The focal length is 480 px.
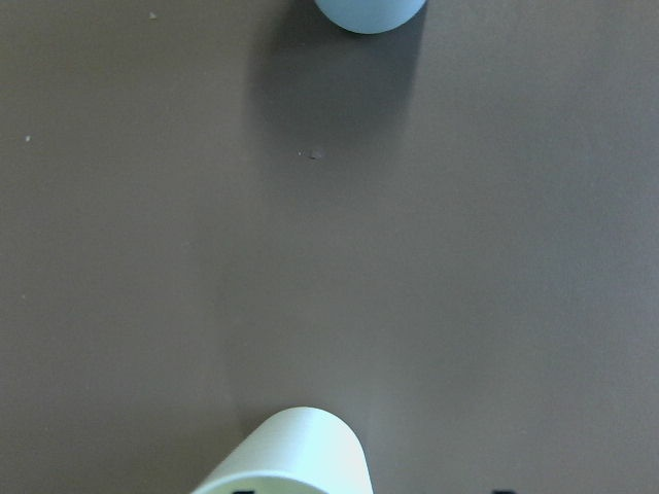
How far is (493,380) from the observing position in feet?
0.736

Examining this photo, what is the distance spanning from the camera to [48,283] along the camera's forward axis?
0.802 ft

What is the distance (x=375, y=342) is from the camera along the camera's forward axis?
229 millimetres

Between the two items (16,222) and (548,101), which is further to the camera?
(16,222)

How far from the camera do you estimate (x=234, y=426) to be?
0.238 m

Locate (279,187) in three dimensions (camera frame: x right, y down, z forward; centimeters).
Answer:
(-2.5, -2.8, 23.1)

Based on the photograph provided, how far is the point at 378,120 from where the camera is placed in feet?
0.738

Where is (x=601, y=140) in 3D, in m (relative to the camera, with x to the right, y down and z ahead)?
(0.123, -0.048, 0.215)

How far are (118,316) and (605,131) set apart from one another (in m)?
0.250

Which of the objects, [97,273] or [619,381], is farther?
[97,273]

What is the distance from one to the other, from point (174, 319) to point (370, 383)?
4.02 inches

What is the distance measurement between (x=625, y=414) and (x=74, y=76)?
1.022ft

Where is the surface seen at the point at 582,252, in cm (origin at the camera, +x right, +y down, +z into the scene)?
(11.5, 0.3, 21.8)

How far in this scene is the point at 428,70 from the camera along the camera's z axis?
222 mm

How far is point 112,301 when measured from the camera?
0.792 ft

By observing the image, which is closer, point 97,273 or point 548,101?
point 548,101

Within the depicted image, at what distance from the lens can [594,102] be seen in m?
0.215

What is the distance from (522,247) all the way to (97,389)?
22.3 centimetres

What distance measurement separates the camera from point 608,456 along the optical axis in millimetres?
220

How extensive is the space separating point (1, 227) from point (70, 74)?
0.087 m

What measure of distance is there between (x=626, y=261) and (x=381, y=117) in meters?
0.130
